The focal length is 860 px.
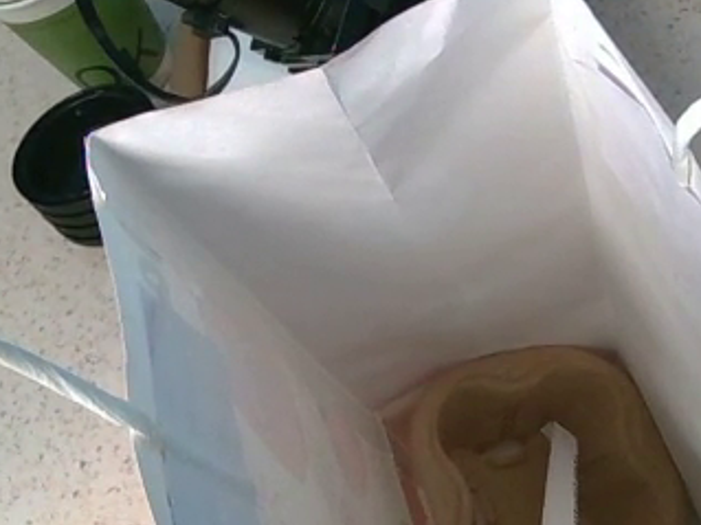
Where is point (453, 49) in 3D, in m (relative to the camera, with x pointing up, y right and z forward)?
(0.048, 0.023, 0.194)

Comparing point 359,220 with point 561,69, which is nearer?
point 561,69

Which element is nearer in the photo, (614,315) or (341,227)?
(341,227)

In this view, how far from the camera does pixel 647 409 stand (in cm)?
35.3

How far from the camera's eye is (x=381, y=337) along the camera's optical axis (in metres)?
0.311

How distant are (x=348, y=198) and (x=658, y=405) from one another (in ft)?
0.590

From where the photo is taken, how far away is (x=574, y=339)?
1.184 feet

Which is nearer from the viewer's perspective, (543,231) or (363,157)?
(363,157)

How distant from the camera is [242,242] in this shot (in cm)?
23.4

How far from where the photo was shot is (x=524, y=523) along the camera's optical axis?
0.360 m

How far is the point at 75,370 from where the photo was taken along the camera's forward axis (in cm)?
50.1

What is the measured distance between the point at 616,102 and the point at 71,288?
41.9cm

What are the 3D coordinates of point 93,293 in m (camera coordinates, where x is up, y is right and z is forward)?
(-0.019, -0.151, 0.523)

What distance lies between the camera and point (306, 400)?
27.5 centimetres

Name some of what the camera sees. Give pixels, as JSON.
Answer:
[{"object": "brown moulded cup carrier", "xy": [537, 451]}]

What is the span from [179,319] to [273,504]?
0.050m

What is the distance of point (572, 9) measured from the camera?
18.0 cm

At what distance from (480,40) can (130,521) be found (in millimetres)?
340
